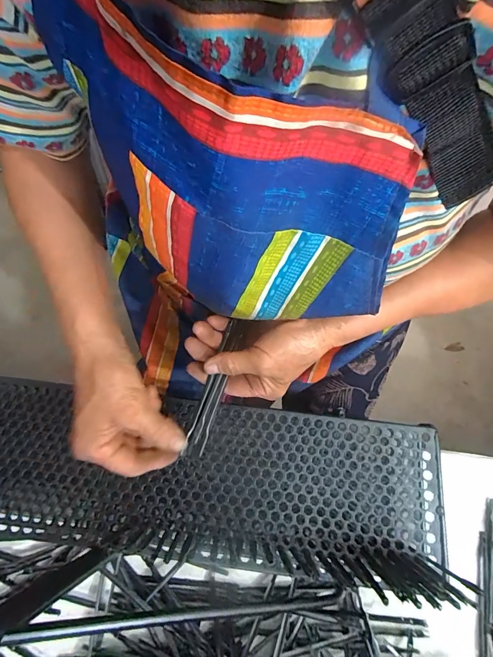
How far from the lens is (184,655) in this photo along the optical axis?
33.4cm

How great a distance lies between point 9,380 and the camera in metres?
0.360

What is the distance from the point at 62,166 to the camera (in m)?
0.295

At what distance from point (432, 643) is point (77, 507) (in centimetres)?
39.4

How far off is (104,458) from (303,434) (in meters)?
0.184

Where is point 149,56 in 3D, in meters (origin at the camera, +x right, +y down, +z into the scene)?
(-0.039, -0.108, 0.134)

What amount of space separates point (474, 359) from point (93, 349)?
1115mm

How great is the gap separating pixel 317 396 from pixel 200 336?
0.217 meters

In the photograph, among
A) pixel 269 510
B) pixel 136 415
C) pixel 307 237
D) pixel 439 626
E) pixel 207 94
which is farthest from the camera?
pixel 439 626

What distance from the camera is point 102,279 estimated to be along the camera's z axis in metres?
0.302

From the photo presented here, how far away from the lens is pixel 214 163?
0.517 ft

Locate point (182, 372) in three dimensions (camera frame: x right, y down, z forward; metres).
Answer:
(-0.085, 0.059, 0.449)

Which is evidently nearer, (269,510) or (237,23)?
(237,23)

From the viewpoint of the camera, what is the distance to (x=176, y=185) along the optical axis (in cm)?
18.6

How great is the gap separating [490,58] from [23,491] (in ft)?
1.481

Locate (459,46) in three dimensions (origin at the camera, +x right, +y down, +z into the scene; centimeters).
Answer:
(8.3, -11.1, 13.2)

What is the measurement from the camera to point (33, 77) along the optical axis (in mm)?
219

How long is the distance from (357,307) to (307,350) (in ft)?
0.209

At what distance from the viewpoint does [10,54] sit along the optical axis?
20.1 cm

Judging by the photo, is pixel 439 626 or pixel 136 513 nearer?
pixel 136 513

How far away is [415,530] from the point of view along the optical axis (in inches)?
12.27

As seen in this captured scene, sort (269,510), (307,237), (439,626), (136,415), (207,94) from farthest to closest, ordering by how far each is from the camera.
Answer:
(439,626) > (269,510) > (136,415) > (307,237) > (207,94)

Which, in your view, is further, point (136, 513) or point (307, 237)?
point (136, 513)
